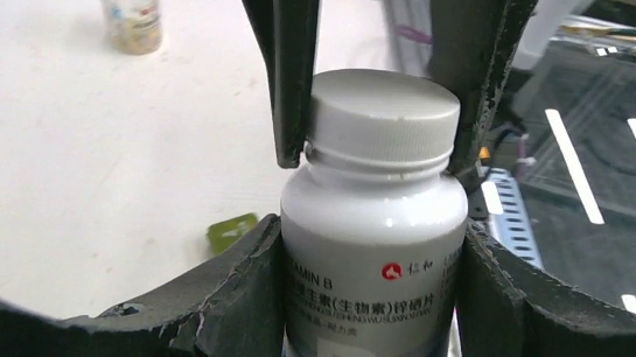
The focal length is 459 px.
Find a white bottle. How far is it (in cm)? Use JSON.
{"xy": [371, 334], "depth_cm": 11.2}
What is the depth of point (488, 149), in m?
0.543
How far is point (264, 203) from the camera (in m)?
0.412
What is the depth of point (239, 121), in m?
0.459
